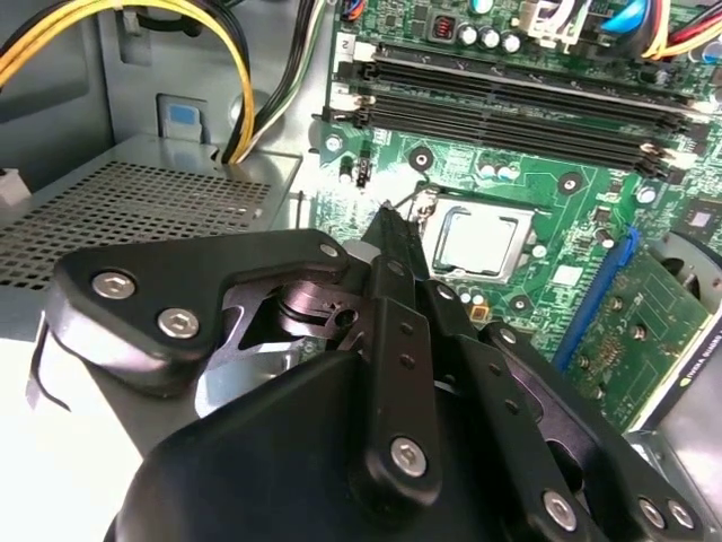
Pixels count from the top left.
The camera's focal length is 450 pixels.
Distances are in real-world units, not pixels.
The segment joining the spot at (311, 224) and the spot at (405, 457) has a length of 18.9 centimetres.
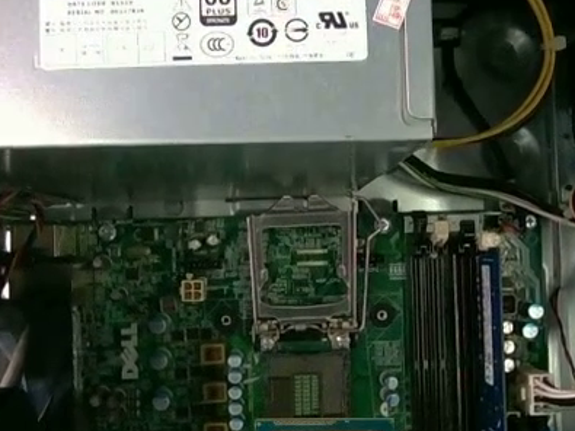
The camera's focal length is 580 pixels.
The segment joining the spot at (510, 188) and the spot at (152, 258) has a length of 17.6 centimetres.
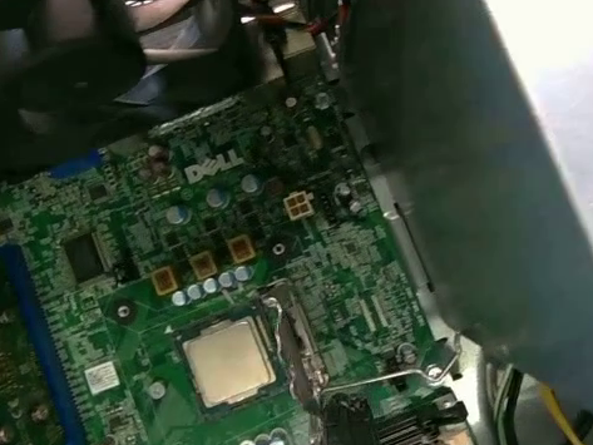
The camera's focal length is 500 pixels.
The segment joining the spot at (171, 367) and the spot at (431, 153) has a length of 14.9 centimetres.
